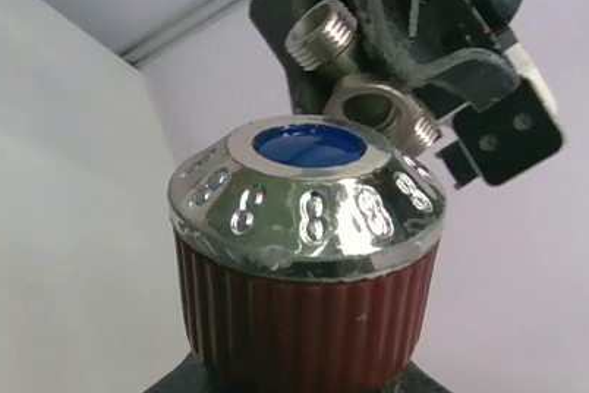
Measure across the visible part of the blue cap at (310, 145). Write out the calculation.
True size ≈ 1.6 cm
Edge pixels: (252, 145), (365, 145)
Apparent size = 365 - 252 = 113 px
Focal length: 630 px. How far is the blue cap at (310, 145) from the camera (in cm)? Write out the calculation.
Distance from the camera = focal length × true size / apparent size = 630 × 1.6 / 113 = 8.9 cm
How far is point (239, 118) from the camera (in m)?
0.949
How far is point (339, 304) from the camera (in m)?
0.083
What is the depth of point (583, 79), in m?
0.791
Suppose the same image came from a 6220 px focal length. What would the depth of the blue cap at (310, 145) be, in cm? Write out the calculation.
Distance from the camera = focal length × true size / apparent size = 6220 × 1.6 / 113 = 88.1 cm
